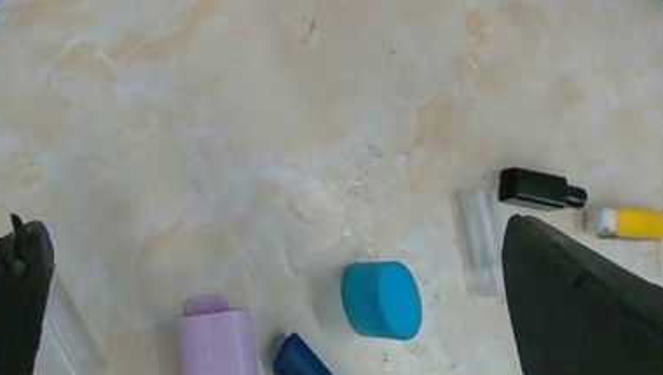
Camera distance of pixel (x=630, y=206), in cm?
32.3 centimetres
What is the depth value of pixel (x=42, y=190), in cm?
24.3 centimetres
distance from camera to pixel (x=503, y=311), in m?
0.296 metres
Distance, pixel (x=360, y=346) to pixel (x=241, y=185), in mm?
71 millimetres
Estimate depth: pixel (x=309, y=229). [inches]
10.8 inches
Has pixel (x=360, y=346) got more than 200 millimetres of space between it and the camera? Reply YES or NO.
YES
